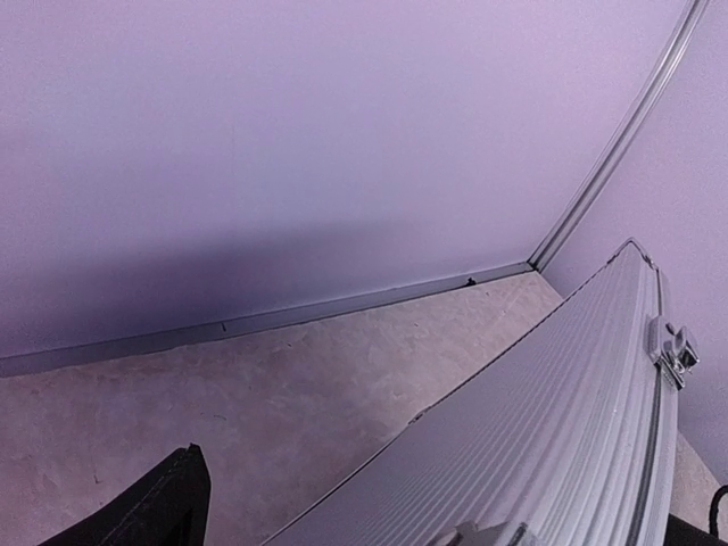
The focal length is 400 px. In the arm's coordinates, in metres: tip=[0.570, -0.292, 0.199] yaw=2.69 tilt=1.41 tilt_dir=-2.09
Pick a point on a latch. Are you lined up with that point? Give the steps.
Latch: at (678, 355)
Spot straight below the gripper: below the image
Error right in the image ~ 0.070 m
Error up in the image ~ 0.009 m
Image right, in the arm's axes = (cos(yaw), sin(yaw)) = (cos(2.69), sin(2.69)) = (-0.900, 0.436)
Image up, in the arm's axes = (-sin(yaw), cos(yaw)) = (-0.436, -0.900)
Move = error right * image right + error up * image up = 0.070 * (-0.900, 0.436) + 0.009 * (-0.436, -0.900) = (-0.067, 0.022) m
Target = tip + move = (0.570, -0.292) + (-0.067, 0.022) = (0.503, -0.270) m
Length of the move = sqrt((-0.067)**2 + 0.022**2) = 0.071 m
Lined up (within 0.02 m)? 0.071 >= 0.02, so no
